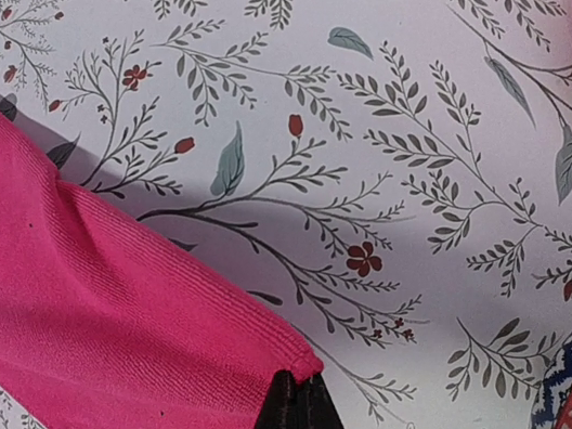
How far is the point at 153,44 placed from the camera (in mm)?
164

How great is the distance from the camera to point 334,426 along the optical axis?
6.7 centimetres

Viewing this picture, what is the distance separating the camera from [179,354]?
0.15 metres

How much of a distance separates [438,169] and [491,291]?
0.06 meters

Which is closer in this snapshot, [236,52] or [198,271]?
[198,271]

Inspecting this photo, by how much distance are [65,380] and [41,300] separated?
0.04 metres

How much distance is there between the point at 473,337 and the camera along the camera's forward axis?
14.4 cm

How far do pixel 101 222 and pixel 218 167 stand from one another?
57 millimetres

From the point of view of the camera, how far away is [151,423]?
0.483 ft

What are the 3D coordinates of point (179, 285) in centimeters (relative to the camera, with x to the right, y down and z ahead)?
(-4.0, 2.7, 13.5)

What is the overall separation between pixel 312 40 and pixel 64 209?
13.9 cm

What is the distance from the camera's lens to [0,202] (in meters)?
0.16

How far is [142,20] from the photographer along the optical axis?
0.542 feet

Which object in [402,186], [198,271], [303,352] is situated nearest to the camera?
[303,352]

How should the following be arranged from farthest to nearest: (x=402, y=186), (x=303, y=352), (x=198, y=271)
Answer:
(x=402, y=186) > (x=198, y=271) > (x=303, y=352)

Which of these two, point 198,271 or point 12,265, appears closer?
point 198,271

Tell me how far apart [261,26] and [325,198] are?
0.09 meters

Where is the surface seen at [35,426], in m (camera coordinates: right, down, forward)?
(-0.147, 0.126, 0.159)

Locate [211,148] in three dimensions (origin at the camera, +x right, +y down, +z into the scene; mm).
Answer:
(-33, -28, 158)

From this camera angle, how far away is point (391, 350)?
0.482 feet

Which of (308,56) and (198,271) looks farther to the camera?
(308,56)

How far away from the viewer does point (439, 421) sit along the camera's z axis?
14.3 centimetres
